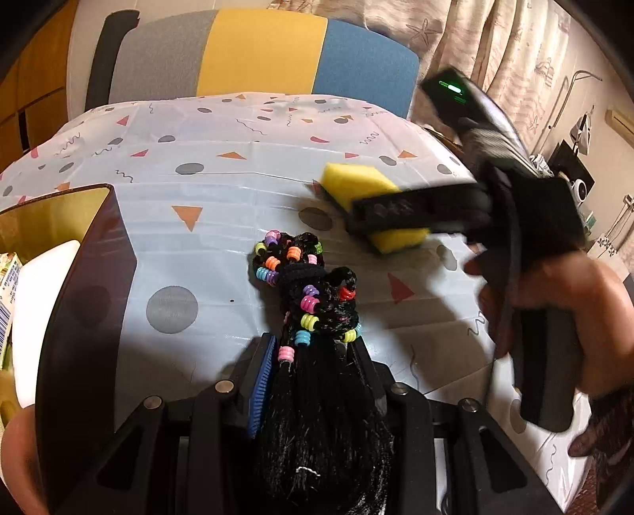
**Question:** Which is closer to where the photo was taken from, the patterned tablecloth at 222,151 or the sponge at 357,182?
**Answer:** sponge

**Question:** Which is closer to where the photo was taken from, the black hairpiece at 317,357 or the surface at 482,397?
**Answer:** black hairpiece at 317,357

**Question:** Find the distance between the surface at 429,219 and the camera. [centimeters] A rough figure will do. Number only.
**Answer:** 10

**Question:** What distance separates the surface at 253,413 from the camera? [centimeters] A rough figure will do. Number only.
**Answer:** 7

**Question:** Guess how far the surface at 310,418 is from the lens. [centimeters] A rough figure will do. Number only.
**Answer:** 7

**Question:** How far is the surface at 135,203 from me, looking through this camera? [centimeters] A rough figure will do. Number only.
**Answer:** 16

